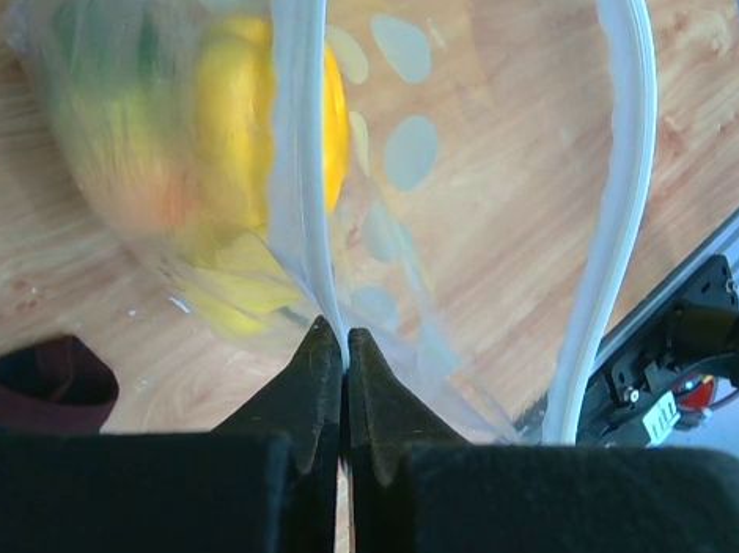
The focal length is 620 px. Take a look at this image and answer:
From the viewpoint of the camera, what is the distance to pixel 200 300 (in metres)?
0.333

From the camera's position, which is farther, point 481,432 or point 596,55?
point 596,55

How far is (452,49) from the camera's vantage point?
436 mm

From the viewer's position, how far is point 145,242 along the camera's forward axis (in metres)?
0.313

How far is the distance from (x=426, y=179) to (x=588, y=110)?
7.12 inches

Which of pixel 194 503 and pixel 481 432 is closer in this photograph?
pixel 194 503

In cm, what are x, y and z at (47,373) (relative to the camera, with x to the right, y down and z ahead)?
(-16.0, 4.8, 30.0)

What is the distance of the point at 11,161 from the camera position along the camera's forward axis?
0.297 metres

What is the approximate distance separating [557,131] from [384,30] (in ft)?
0.580

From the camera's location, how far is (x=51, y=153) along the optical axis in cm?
30.6

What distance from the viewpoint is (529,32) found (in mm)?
474

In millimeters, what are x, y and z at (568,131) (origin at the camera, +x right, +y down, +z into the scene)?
(163, -120, 506)

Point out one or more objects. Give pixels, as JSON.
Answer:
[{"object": "zipper", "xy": [305, 109]}]

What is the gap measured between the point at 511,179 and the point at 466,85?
8.2cm

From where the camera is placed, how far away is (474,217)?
45.9 cm

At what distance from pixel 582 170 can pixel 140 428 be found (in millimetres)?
394

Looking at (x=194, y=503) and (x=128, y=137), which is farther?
(x=128, y=137)

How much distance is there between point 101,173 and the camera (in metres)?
0.295
